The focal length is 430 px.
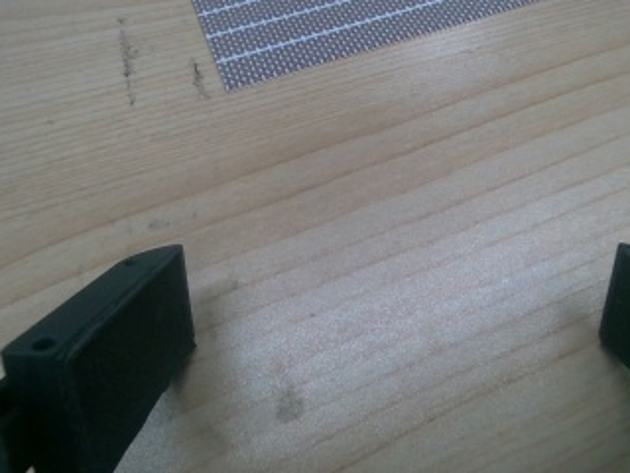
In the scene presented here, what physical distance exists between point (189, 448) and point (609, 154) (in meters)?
0.131

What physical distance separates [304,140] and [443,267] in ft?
0.177

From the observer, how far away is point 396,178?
4.61 inches

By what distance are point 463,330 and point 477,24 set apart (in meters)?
0.105

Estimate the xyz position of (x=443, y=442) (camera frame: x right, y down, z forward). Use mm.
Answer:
(27, 44, 88)

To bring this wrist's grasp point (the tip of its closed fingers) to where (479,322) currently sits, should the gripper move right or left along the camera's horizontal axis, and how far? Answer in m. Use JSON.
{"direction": "right", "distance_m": 0.020}

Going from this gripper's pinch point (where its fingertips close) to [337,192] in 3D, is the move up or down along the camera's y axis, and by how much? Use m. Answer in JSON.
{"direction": "up", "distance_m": 0.020}

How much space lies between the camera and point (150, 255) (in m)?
0.083

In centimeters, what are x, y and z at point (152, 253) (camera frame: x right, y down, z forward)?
(-3.0, 0.3, 8.3)

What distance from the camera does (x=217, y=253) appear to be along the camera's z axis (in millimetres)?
112

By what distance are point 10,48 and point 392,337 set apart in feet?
0.522

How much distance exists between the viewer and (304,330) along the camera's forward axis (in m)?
0.102

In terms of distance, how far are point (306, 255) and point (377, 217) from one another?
21 mm

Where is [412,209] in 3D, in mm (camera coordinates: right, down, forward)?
(26, -7, 112)

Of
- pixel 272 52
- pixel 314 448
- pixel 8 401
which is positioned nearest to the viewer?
pixel 8 401

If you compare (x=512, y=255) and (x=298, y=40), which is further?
(x=298, y=40)

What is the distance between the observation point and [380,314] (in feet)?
0.332

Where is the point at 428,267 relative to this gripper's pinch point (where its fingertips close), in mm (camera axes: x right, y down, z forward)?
(10, 0, -7)

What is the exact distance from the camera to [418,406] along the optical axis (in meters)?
0.092

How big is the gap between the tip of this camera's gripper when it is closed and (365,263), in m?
0.008

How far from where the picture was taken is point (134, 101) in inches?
5.42

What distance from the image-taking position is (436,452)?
0.287 feet

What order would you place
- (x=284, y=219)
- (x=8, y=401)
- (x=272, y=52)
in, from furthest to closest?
(x=272, y=52) → (x=284, y=219) → (x=8, y=401)

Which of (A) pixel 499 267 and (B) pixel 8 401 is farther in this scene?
(A) pixel 499 267

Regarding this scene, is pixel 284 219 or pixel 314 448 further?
pixel 284 219

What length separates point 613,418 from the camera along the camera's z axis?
0.283 ft

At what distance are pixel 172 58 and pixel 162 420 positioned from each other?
111mm
